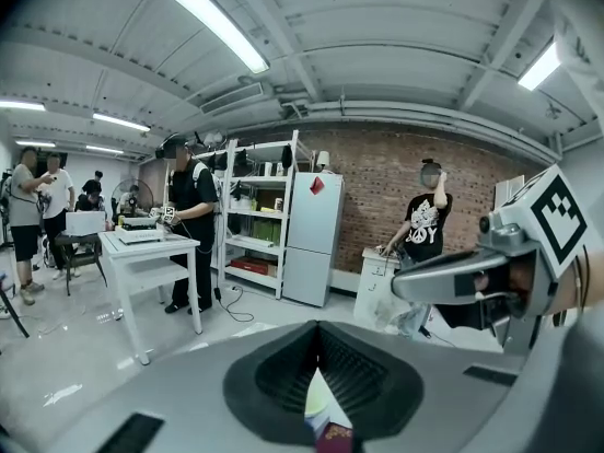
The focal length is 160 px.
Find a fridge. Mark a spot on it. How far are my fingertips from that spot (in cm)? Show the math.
Where the fingertips would meet: pixel (324, 314), depth ≈ 11.0 cm
Fridge: pixel (316, 210), depth ≈ 172.6 cm
Forward = object depth - fingertip depth = 172.6 - 11.0 = 161.6 cm
Right of the fingertips ≈ 2.8 cm
Down from the fingertips ≈ -35.5 cm
Total distance = √(forward² + right² + down²) = √(161.6² + 2.8² + (-35.5)²) = 165.5 cm
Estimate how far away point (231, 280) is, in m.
2.21
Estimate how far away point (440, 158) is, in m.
1.76
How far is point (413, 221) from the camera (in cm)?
134.9
